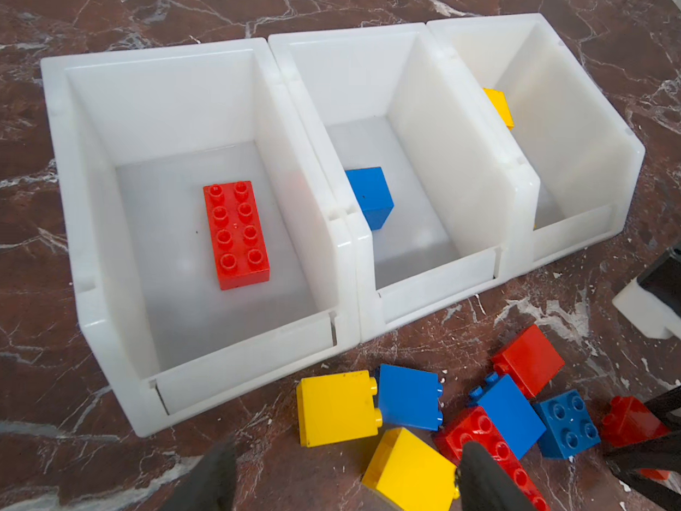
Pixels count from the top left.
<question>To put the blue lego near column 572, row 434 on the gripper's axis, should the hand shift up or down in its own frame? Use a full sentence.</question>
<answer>To aim directly at the blue lego near column 572, row 434, the end effector must shift, in its own frame, down.</answer>
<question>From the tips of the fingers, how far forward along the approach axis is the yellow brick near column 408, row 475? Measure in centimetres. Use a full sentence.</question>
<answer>Measured along the approach axis, the fingertips are short of the yellow brick near column 408, row 475 by 6.2 centimetres.</answer>
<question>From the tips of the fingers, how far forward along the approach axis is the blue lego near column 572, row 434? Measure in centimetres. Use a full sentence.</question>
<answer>Measured along the approach axis, the fingertips are short of the blue lego near column 572, row 434 by 9.6 centimetres.</answer>
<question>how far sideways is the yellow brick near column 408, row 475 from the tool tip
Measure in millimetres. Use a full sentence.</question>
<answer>To line the gripper up with the yellow brick near column 408, row 475, it needs to move 34 millimetres to the right.</answer>
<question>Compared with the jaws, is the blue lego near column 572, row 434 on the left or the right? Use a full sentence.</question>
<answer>The blue lego near column 572, row 434 is positioned to the gripper's right.</answer>
